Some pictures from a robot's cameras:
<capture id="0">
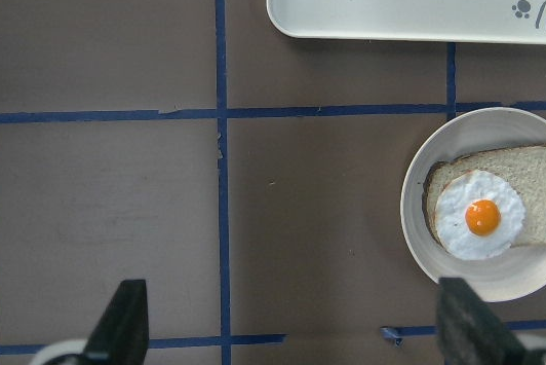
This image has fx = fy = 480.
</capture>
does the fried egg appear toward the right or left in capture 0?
right

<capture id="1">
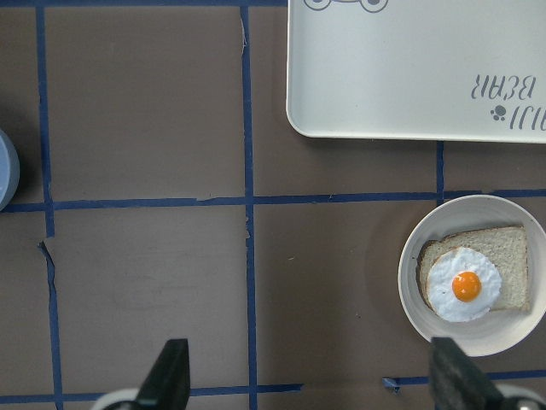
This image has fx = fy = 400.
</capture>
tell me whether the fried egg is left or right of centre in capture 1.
right

